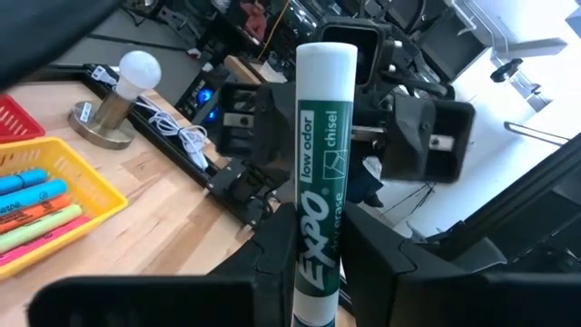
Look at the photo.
Operator: I want to know how far the green Expo marker is from the camera.
Robot: About 0.088 m
Operator: I want to know how far the printed label is from the camera.
Robot: About 0.094 m
Operator: Longest side of the printed label — how long?
Robot: About 0.063 m
Operator: 0.03 m wide hole, the printed label pass or not
True or false?
Robot: True
